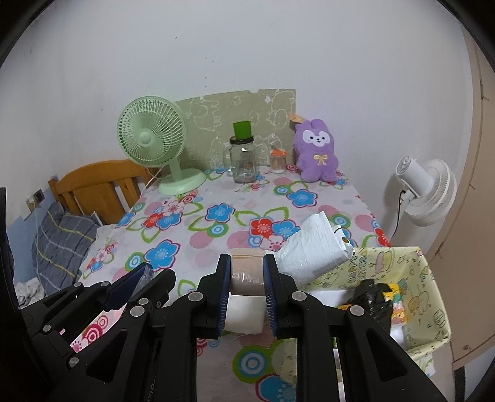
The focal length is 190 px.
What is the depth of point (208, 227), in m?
0.435
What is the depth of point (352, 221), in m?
0.400
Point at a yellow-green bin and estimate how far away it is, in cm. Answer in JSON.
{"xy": [402, 263], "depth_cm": 20.3}
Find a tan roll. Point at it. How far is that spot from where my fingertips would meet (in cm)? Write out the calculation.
Where the fingertips would meet: pixel (247, 264), depth ≈ 12.9 cm
Tan roll: pixel (247, 272), depth ≈ 11.6 cm
Forward = object depth - fingertip depth = 11.6 - 12.9 = -1.3 cm
Right of the fingertips ≈ -0.1 cm
Down from the fingertips ≈ 0.1 cm
Total distance = sqrt(forward^2 + right^2 + down^2) = sqrt((-1.3)^2 + (-0.1)^2 + 0.1^2) = 1.3 cm
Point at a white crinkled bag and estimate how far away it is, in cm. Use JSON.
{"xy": [312, 250], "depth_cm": 10.6}
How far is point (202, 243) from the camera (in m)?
0.393
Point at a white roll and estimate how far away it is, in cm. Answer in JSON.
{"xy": [244, 315], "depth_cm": 23.5}
